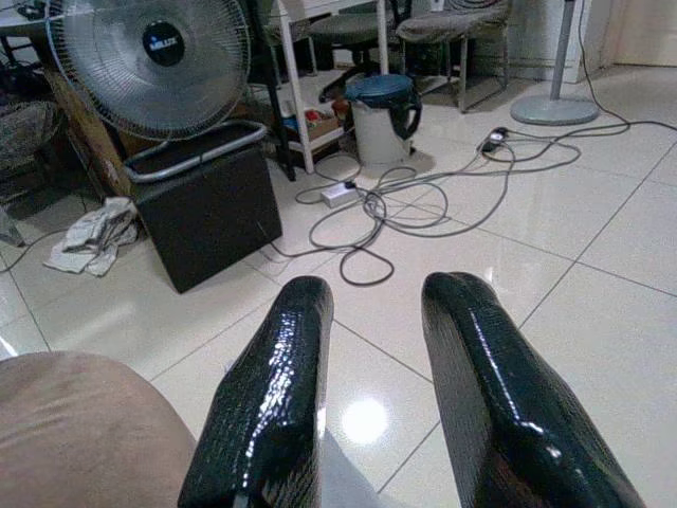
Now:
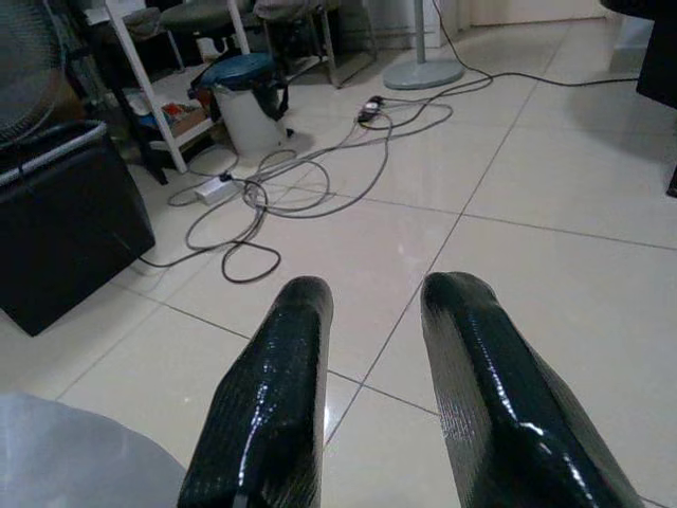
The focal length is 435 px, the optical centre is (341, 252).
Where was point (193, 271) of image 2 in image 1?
[314, 266]
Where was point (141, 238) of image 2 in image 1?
[273, 227]
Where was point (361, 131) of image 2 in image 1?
[482, 161]
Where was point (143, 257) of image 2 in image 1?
[274, 244]
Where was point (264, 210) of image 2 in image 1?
[382, 221]
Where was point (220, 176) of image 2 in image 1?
[345, 182]
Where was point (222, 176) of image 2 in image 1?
[347, 183]
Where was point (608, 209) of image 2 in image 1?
out of view
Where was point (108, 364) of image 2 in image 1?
[238, 332]
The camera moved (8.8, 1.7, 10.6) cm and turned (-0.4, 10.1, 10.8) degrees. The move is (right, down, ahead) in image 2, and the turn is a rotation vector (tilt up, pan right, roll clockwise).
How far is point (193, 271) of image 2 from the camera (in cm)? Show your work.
Same point in image 1: (314, 266)
Lens distortion: small
With the camera's turn undone = (314, 266) rotated by (0.4, -10.1, -10.8) degrees = (239, 276)
Parallax in x = 239 - 193 = 46 px
Pixels from centre = 239 - 341 = -102 px
Depth = (focal length * move right - pixels from centre * move ahead) / parallax = (435 * 8.8 - (-102) * 10.6) / 46 = (3828 - (-1081.2)) / 46 = 4909.2 / 46 = 106.7 cm
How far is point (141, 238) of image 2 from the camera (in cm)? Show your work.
Same point in image 1: (273, 227)
Lens distortion: small
With the camera's turn undone = (273, 227) rotated by (0.4, -10.1, -10.8) degrees = (188, 244)
Parallax in x = 188 - 141 = 47 px
Pixels from centre = 188 - 341 = -153 px
Depth = (focal length * move right - pixels from centre * move ahead) / parallax = (435 * 8.8 - (-153) * 10.6) / 47 = (3828 - (-1621.8)) / 47 = 5449.8 / 47 = 116.0 cm
